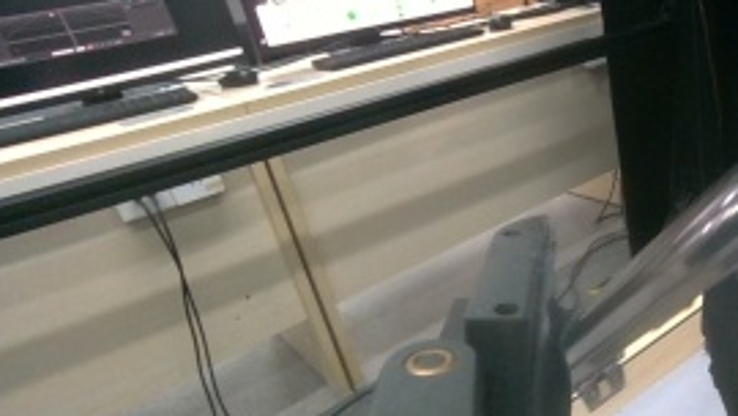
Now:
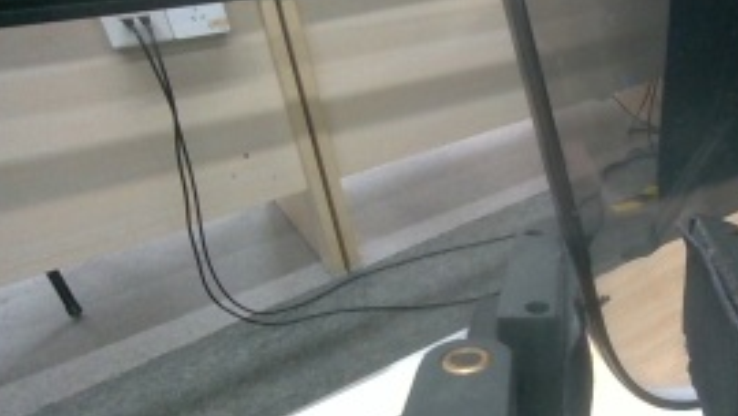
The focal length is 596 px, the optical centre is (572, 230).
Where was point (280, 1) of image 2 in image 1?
[266, 160]
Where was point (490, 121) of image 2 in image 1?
[470, 230]
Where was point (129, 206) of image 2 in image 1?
[144, 360]
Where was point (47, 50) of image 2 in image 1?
[67, 233]
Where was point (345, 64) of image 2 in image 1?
[330, 201]
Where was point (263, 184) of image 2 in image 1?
[266, 321]
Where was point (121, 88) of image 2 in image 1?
[132, 256]
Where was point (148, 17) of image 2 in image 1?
[153, 191]
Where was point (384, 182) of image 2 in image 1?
[380, 299]
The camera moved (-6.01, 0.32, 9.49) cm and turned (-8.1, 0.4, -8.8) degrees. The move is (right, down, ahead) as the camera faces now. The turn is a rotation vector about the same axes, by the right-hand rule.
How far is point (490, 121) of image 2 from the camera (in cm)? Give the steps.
In image 1: (470, 230)
Lens distortion: small
With the camera's turn undone = (470, 230) rotated by (8.1, -0.4, 8.8) degrees = (472, 129)
Shift in x = 472 - 490 = -18 px
Pixels from centre = 472 - 572 = -100 px
Depth = (focal length * move right - pixels from centre * move ahead) / shift = (596 * (-6.01) - (-100) * 9.49) / (-18) = (-3581.96 - (-949)) / (-18) = -2632.96 / (-18) = 146.3 cm
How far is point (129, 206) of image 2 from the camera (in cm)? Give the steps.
In image 1: (144, 360)
Lens distortion: small
With the camera's turn undone = (144, 360) rotated by (8.1, -0.4, 8.8) degrees = (135, 208)
Shift in x = 135 - 129 = 6 px, too small to triangulate
Depth by eye ≈ 104.3 cm
